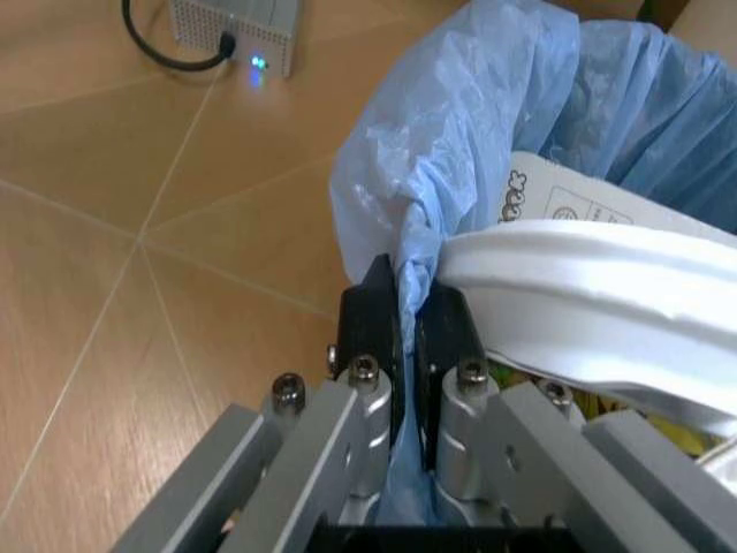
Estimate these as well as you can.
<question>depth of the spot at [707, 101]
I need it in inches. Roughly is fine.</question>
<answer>The range from the camera to the spot at [707, 101] is 6 inches.</answer>
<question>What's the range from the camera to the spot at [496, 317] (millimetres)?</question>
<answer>Looking through the camera, the spot at [496, 317] is about 104 millimetres away.</answer>
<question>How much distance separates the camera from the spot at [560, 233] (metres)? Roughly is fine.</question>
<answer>The camera sees the spot at [560, 233] at a depth of 0.09 metres.</answer>
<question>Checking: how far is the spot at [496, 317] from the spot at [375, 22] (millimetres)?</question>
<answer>In the real scene, the spot at [496, 317] and the spot at [375, 22] are separated by 540 millimetres, point to point.</answer>
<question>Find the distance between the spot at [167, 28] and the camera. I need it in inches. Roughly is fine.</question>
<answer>The z-distance from the camera to the spot at [167, 28] is 18 inches.</answer>
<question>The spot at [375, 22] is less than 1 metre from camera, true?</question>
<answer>Yep.</answer>
